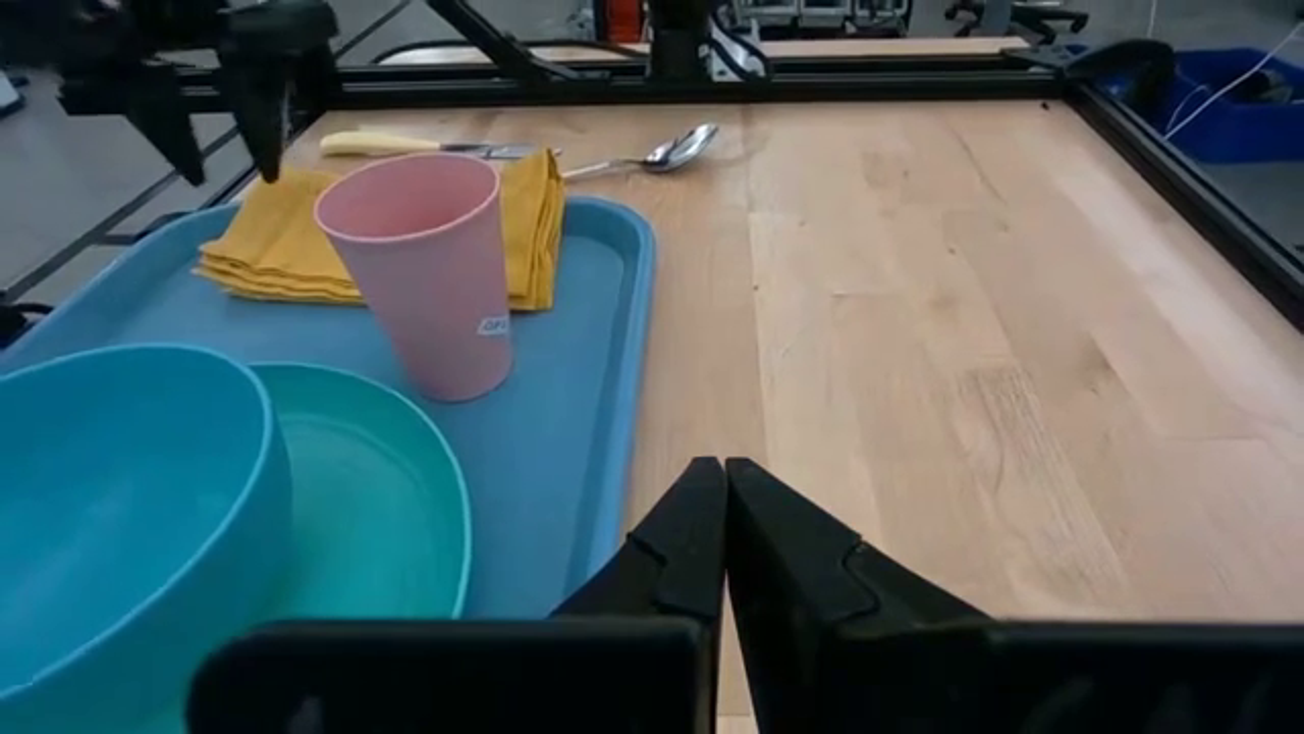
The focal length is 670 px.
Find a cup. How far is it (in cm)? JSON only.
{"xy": [428, 264], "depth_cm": 27.8}
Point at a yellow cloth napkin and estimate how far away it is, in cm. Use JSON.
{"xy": [274, 261], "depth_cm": 43.6}
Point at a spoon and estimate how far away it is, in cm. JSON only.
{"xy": [673, 153], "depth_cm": 54.1}
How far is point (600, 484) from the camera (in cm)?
29.3
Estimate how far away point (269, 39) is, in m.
0.348
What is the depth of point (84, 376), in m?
0.251
